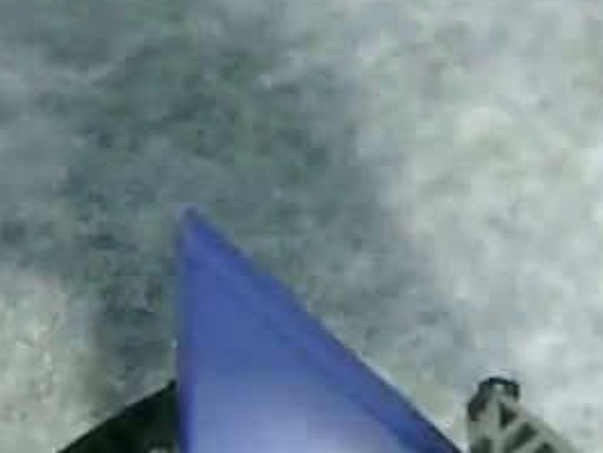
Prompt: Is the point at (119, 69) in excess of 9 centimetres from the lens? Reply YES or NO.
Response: YES

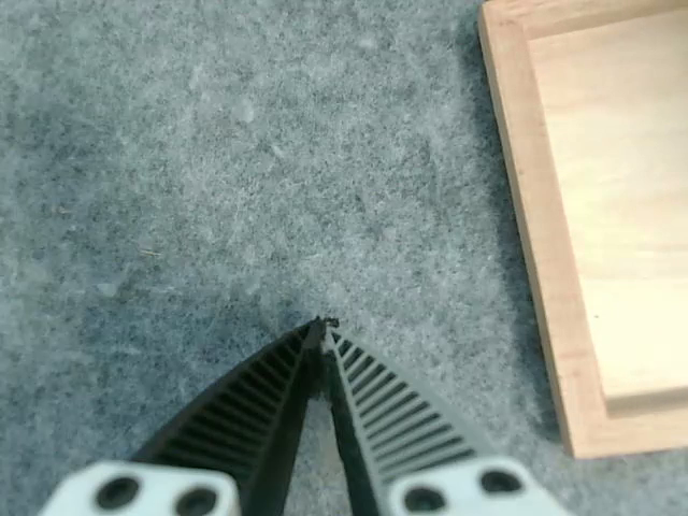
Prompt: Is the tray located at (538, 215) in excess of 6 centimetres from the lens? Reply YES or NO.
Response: YES

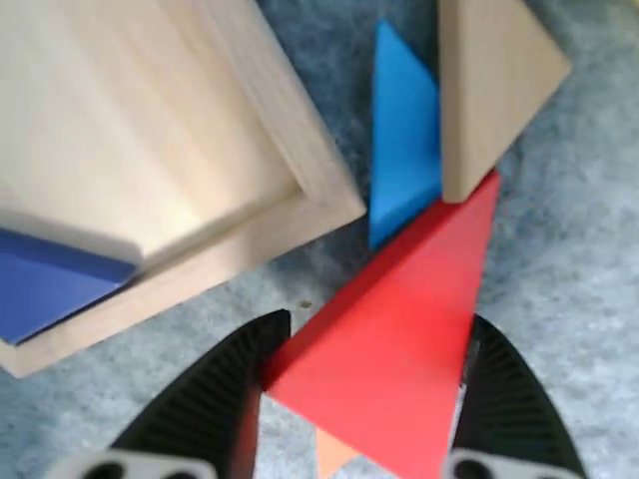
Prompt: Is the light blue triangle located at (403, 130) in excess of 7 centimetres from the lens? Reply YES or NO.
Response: YES

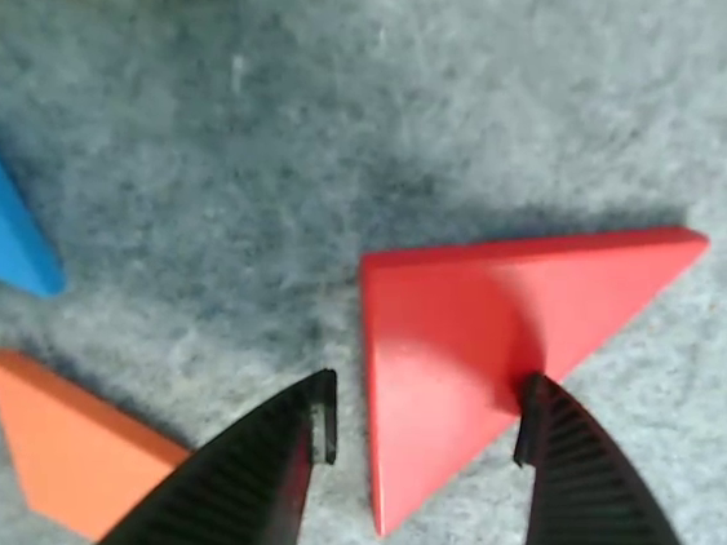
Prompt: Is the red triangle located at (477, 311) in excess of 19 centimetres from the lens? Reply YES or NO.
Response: NO

